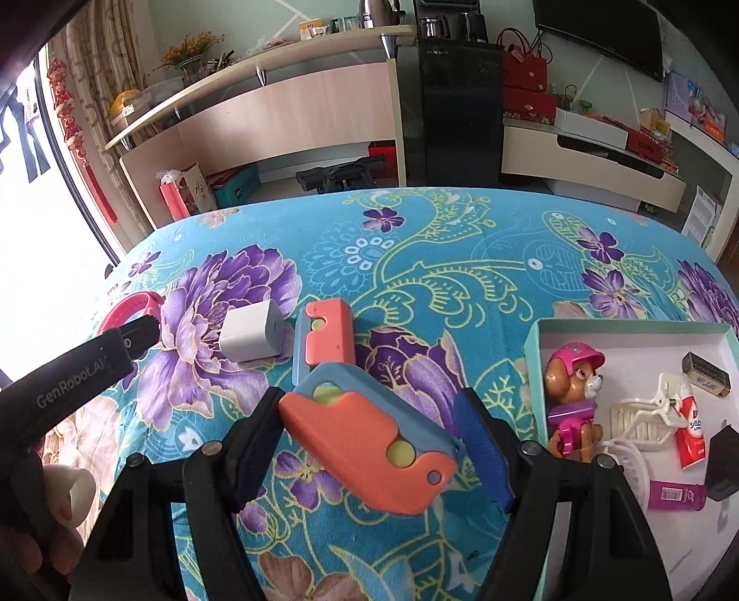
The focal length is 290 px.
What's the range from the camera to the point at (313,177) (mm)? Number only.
1128
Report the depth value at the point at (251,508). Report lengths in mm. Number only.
130
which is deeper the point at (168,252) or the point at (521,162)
point at (521,162)
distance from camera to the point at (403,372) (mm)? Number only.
181
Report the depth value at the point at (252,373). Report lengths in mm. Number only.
196
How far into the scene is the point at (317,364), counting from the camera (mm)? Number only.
173
